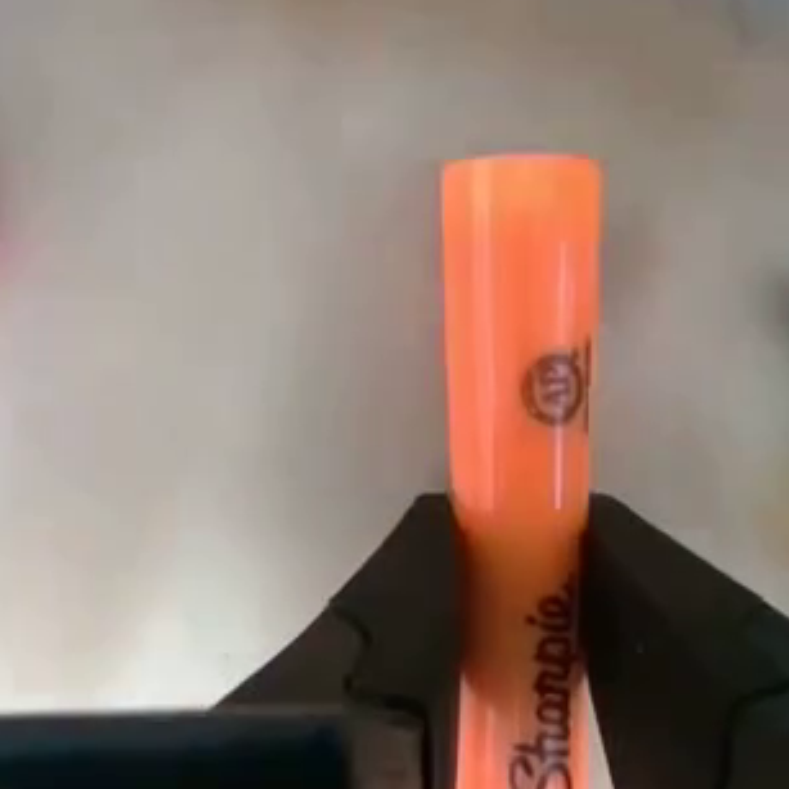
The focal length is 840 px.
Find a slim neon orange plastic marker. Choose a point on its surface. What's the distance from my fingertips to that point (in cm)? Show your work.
Where the fingertips would meet: at (507, 528), depth ≈ 11.0 cm
Slim neon orange plastic marker: at (520, 492), depth ≈ 8.7 cm
Ahead = object depth - fingertip depth = 8.7 - 11.0 = -2.3 cm
Right of the fingertips ≈ -0.1 cm
Down from the fingertips ≈ -0.8 cm
Total distance = √(ahead² + right² + down²) = √((-2.3)² + (-0.1)² + (-0.8)²) = 2.4 cm
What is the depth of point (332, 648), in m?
0.067
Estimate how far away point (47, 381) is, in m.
0.096
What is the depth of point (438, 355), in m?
0.101
